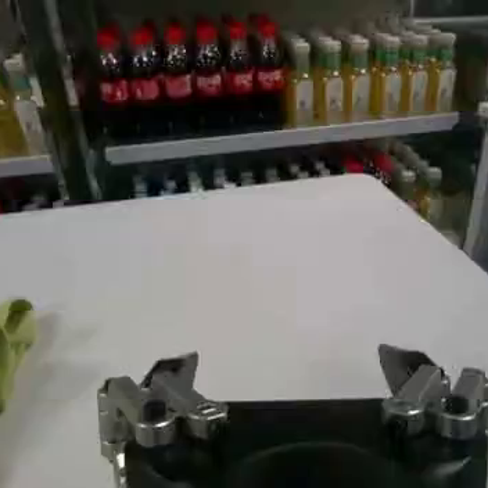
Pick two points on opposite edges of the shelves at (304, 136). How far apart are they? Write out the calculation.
Physical size ≈ 87.2 cm
Opposite edges: (107, 157), (459, 120)
Size in pixels = √((459 - 107)² + (157 - 120)²) = 354 px
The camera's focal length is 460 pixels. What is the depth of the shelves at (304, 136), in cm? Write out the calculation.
Depth = focal length × physical size / size in pixels = 460 × 87.2 / 354 = 113.3 cm
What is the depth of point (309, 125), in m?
1.131
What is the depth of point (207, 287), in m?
0.430
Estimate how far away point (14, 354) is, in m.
0.341
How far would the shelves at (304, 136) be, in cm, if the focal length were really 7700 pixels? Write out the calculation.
Depth = focal length × physical size / size in pixels = 7700 × 87.2 / 354 = 1896.7 cm
